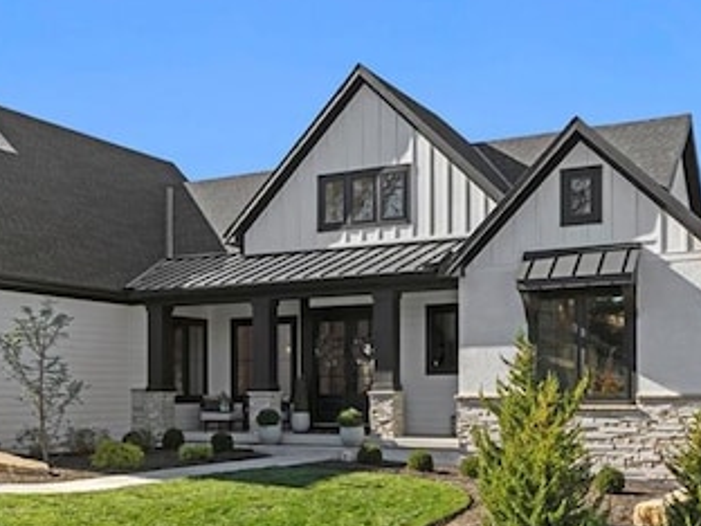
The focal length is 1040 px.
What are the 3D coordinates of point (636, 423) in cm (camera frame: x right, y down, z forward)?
(445, 252, 1655)

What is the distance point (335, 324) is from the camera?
2281cm

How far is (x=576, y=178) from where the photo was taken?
17.6 meters

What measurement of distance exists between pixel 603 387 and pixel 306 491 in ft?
17.9

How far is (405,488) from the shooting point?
14789mm

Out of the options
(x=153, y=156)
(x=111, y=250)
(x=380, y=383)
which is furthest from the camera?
(x=153, y=156)

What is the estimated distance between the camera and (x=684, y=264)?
16620mm

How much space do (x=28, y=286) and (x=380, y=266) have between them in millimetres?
6864

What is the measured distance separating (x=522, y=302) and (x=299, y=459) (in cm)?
467

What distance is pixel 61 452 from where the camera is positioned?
64.0 feet

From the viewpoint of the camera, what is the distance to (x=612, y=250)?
1706 cm

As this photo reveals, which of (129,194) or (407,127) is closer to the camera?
(407,127)

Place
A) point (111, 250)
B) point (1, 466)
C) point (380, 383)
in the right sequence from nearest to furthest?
1. point (1, 466)
2. point (380, 383)
3. point (111, 250)

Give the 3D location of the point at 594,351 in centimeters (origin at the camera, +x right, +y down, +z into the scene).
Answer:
(391, 145, 1711)

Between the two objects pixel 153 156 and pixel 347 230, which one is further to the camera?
pixel 153 156

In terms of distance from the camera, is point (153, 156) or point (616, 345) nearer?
point (616, 345)

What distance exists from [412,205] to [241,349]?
19.1 feet

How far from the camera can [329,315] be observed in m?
22.9

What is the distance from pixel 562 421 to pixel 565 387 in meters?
6.03

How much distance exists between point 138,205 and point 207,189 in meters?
2.41

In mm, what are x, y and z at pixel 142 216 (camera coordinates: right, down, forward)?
(-5200, -1157, 25745)

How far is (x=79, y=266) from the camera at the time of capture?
71.1ft

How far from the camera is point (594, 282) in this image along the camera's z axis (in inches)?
650
